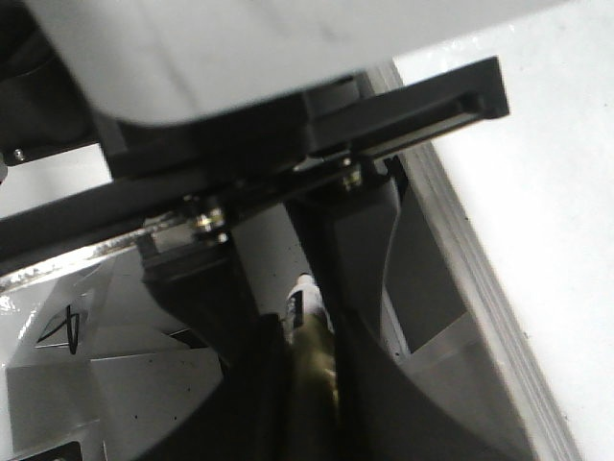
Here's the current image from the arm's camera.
From the camera's point of view, is pixel 382,134 or pixel 519,93 farther away? pixel 519,93
Can you tell how far the marker at 309,307 is from the camera? (in metres) 0.123 m
Estimate the distance between the camera and pixel 301,195. (in metres) 0.137 m
